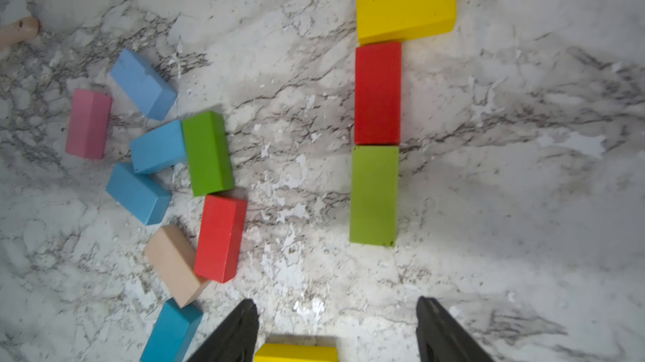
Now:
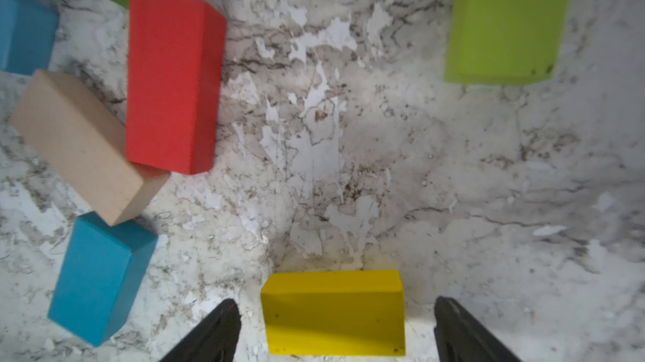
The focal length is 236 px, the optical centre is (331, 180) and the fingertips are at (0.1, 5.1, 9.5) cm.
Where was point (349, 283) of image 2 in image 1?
[303, 354]
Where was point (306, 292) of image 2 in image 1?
[278, 358]
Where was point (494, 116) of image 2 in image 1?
[382, 257]
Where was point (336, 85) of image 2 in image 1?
[299, 235]
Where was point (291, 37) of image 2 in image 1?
[277, 210]
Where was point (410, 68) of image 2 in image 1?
[336, 229]
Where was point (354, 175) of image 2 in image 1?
[310, 285]
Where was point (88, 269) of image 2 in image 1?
[165, 333]
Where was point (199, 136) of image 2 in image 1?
[230, 256]
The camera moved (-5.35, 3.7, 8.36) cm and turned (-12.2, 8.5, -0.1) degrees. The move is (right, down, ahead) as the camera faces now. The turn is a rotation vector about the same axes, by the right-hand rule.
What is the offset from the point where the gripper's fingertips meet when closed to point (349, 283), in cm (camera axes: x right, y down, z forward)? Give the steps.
In image 1: (303, 354)
Lens distortion: small
Corrected for the turn = (303, 354) rotated by (12.2, -8.5, 0.1) degrees = (272, 289)
Shift in x = 272 - 349 = -77 px
Pixels from centre = 272 - 331 = -59 px
Depth = (focal length · move right - pixels from centre · move ahead) / shift = (236 · (-5.35) - (-59) · 8.36) / (-77) = (-1262.6 - (-493.24)) / (-77) = -769.36 / (-77) = 10.0 cm
Right of the camera ≈ 0.7 cm
Down from the camera ≈ 4.1 cm
From the fingertips = (right, down, depth) - fingertips = (0.7, 4.1, 10.0) - (0.1, 5.1, 9.5) = (0.6, -1.0, 0.5) cm
Between the fingers? maybe
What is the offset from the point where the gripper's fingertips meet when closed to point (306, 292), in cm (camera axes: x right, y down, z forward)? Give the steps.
In image 1: (278, 358)
Lens distortion: small
Corrected for the turn = (278, 358) rotated by (12.2, -8.5, 0.1) degrees = (249, 294)
Shift in x = 249 - 306 = -57 px
Pixels from centre = 249 - 331 = -82 px
Depth = (focal length · move right - pixels from centre · move ahead) / shift = (236 · (-5.35) - (-82) · 8.36) / (-57) = (-1262.6 - (-685.52)) / (-57) = -577.08 / (-57) = 10.1 cm
Right of the camera ≈ -1.1 cm
Down from the camera ≈ 4.5 cm
From the fingertips = (right, down, depth) - fingertips = (-1.1, 4.5, 10.1) - (0.1, 5.1, 9.5) = (-1.2, -0.6, 0.6) cm
Between the fingers? maybe
